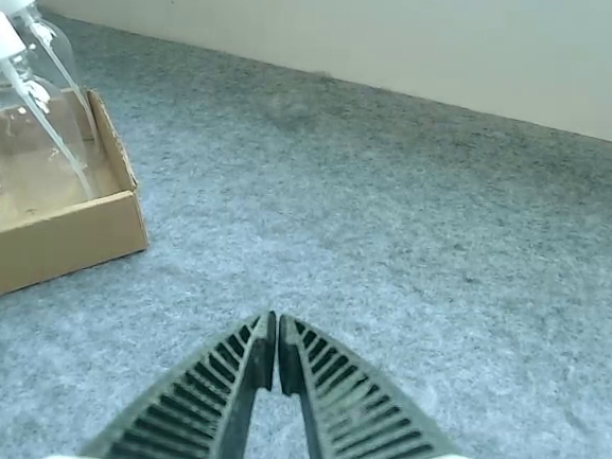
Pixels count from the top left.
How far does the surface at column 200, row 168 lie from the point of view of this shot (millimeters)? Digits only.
346
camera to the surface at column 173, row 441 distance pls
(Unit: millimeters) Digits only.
82
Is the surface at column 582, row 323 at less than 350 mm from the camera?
Yep
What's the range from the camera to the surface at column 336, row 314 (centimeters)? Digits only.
24.4
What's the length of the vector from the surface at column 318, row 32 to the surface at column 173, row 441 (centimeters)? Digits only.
43.1
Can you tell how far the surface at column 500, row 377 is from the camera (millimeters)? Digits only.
217
